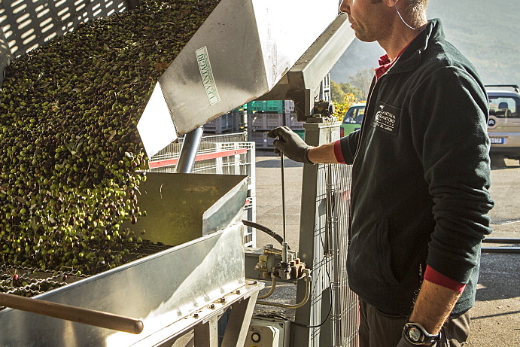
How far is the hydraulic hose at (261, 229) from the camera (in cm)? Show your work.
Edge pixels: (242, 220), (284, 242)
Real span: about 23.2 cm
Span in the image = sqrt((284 - 242)^2 + (242 - 220)^2) = 47 px
Focal length: about 590 px
Depth = focal length * real span / span in the image = 590 * 23.2 / 47 = 291.2 cm
